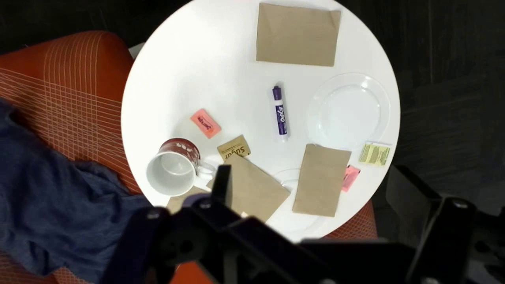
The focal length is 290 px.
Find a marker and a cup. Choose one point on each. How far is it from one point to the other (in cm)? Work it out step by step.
Marker: at (277, 92), depth ~ 60.4 cm
Cup: at (176, 167), depth ~ 64.4 cm
Gap in the image plane ~ 27.4 cm
Depth gap = 64.4 - 60.4 = 4.0 cm
Straight-line distance = sqrt(gap in the image plane**2 + depth gap**2) = sqrt(27.4**2 + 4.0**2) = 27.7 cm
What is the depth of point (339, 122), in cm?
64.1
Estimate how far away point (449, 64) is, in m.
1.459
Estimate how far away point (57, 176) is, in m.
0.861
